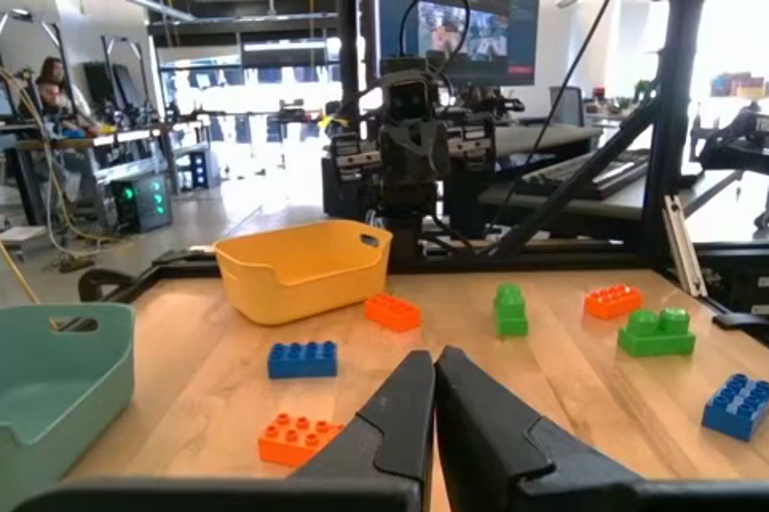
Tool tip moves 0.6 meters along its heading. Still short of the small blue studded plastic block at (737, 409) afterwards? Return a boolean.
false
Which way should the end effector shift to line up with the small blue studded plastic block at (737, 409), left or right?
In this image, the small blue studded plastic block at (737, 409) sits on the gripper's right.
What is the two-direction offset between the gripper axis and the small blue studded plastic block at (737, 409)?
To line the gripper up with the small blue studded plastic block at (737, 409) in its own frame, it should move 0.247 meters to the right and 0.153 meters down.
